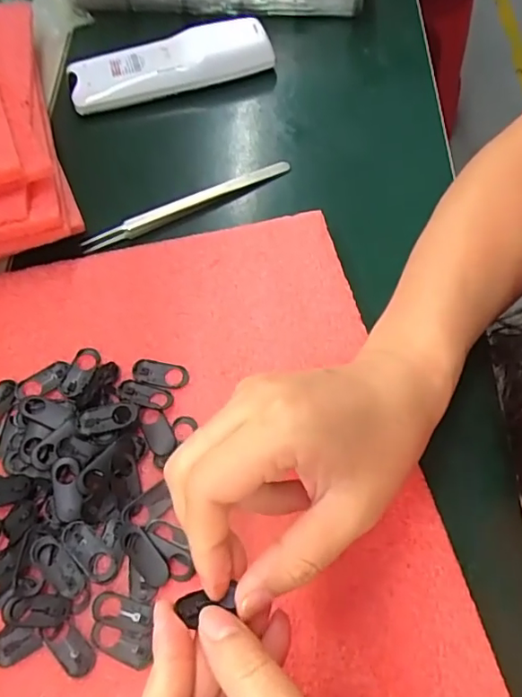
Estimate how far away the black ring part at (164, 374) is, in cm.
31.1
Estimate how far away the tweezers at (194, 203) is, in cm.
37.4
